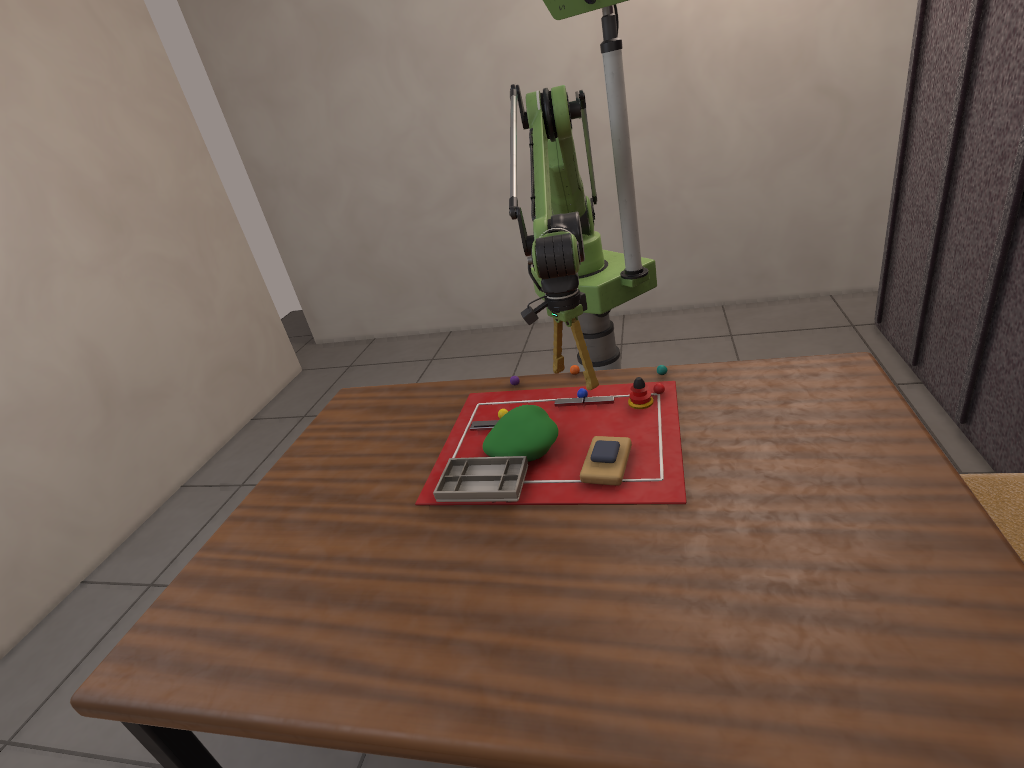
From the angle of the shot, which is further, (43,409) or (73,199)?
(73,199)

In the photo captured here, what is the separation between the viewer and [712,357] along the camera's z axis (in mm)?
2918

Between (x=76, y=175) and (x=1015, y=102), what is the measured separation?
3.487 m

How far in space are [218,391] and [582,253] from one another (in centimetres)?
270.6

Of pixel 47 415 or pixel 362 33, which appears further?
pixel 362 33

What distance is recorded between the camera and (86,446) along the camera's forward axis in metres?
2.380

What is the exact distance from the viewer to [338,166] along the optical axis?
3464 mm

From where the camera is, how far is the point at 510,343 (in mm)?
3551

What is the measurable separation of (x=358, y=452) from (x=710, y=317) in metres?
2.597

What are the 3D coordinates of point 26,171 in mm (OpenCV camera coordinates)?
(-1942, -850, 2220)

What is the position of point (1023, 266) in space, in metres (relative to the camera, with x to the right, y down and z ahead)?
(1.549, -0.356, 1.680)

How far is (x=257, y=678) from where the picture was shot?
2.734ft

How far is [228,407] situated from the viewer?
316.1cm

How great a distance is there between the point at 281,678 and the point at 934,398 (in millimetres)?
2579

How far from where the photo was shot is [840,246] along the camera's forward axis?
10.246ft

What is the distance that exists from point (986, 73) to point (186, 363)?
354.2 centimetres

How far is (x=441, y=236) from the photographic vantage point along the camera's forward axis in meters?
3.566

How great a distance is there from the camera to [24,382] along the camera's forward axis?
2.165m

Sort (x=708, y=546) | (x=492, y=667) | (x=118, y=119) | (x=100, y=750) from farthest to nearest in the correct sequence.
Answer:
1. (x=118, y=119)
2. (x=100, y=750)
3. (x=708, y=546)
4. (x=492, y=667)

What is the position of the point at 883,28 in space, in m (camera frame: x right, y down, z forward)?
(1.740, -1.666, 2.599)

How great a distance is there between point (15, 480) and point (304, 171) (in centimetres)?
229.6

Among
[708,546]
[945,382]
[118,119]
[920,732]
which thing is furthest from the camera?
[118,119]

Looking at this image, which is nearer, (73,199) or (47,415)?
(47,415)
